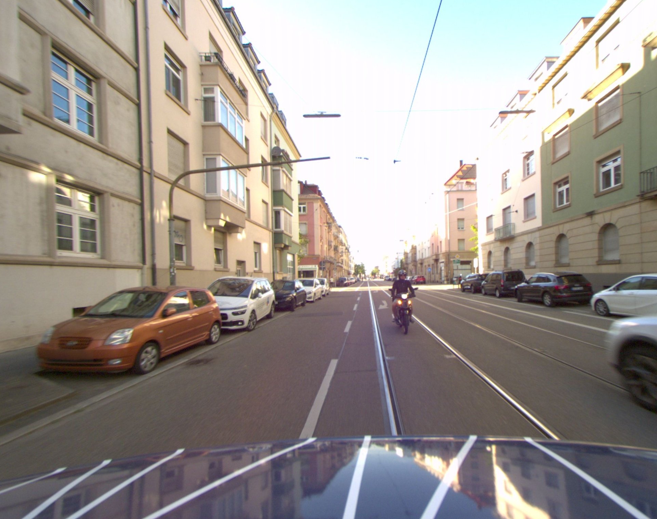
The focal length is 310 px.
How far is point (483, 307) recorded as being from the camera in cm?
1494

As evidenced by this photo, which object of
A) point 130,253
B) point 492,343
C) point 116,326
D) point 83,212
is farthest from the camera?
point 130,253

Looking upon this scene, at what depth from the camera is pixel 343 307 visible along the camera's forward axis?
1665 cm

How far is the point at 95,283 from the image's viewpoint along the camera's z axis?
9.53 metres

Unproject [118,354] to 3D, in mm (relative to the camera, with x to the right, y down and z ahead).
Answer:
(-3296, 1538, 5386)

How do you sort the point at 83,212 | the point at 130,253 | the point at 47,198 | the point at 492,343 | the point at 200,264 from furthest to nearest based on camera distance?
the point at 200,264 > the point at 130,253 > the point at 83,212 > the point at 47,198 > the point at 492,343

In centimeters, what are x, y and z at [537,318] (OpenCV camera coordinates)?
(813, 226, 1098)

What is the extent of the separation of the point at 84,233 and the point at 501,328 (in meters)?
12.5

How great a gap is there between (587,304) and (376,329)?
1014 cm

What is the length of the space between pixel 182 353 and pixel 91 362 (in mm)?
1771

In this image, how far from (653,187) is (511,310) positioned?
789 centimetres

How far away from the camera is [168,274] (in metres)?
12.2

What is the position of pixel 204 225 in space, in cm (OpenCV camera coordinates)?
(-555, -150, 1544)

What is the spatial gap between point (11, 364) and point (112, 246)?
416 centimetres

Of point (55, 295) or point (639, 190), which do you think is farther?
point (639, 190)

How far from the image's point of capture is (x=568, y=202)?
20138mm

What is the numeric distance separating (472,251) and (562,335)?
42909mm

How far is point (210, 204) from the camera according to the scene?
609 inches

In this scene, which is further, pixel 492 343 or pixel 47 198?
pixel 47 198

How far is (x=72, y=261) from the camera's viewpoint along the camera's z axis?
911cm

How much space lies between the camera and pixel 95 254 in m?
9.83

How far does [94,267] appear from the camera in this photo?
940 cm

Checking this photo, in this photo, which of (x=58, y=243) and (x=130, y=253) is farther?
(x=130, y=253)
